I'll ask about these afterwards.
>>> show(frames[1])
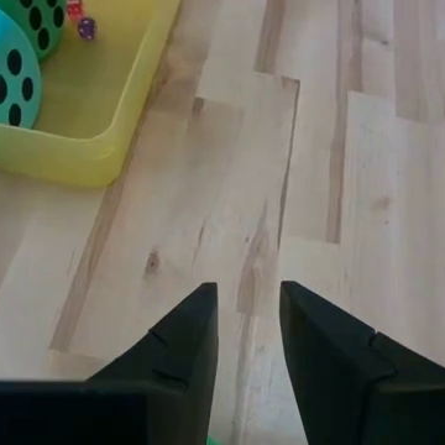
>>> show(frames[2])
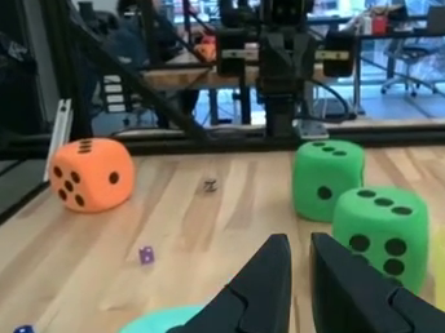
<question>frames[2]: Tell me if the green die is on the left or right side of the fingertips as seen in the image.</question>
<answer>right</answer>
